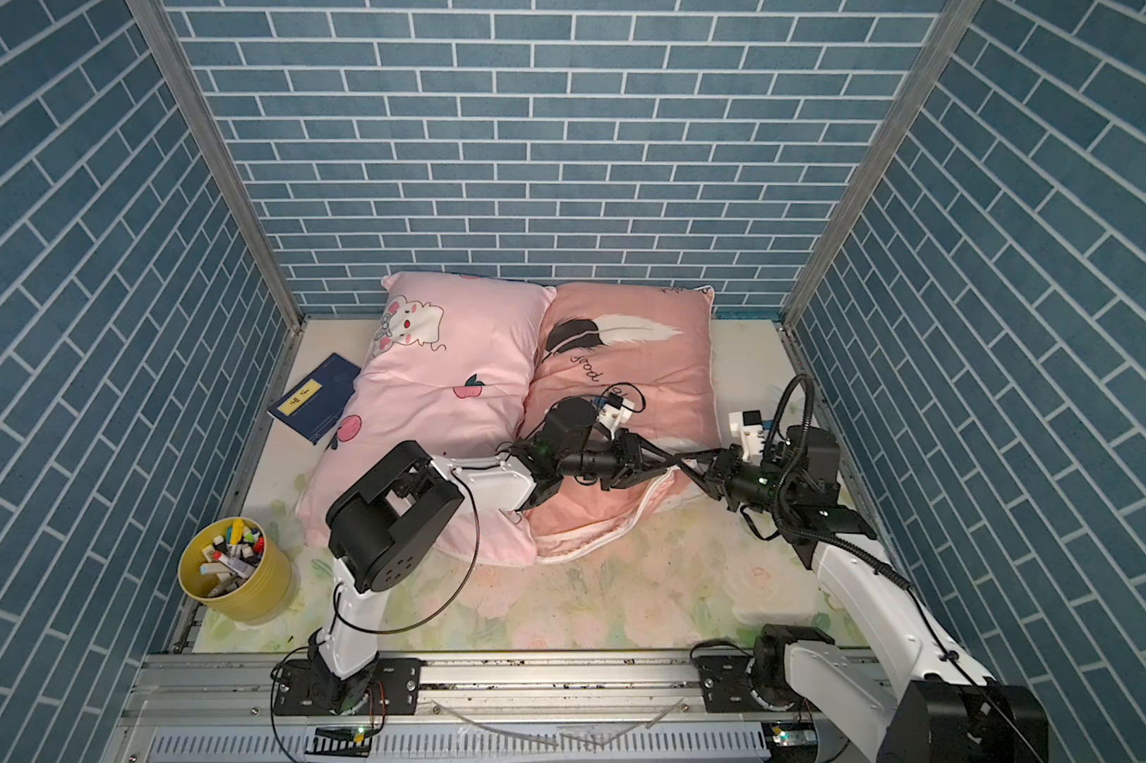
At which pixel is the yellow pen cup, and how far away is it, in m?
(228, 568), 0.738 m
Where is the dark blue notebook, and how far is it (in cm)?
(317, 402), 107.5 cm
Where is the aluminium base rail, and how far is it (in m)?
(635, 714), 0.737 m
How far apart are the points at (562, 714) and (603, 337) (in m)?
0.66
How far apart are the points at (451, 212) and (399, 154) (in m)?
0.15
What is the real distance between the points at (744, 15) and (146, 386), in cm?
105.7
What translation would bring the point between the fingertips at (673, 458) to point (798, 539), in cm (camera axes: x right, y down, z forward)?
9.0, 5.9, -20.1
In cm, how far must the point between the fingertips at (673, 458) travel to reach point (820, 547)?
25.8
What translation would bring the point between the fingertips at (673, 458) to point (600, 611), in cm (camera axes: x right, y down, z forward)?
-11.3, 24.2, 0.6
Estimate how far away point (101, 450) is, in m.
0.69
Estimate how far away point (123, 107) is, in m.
0.74
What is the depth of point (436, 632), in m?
0.80
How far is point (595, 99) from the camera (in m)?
0.89
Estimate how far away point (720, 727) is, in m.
0.73
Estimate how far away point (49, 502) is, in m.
0.62
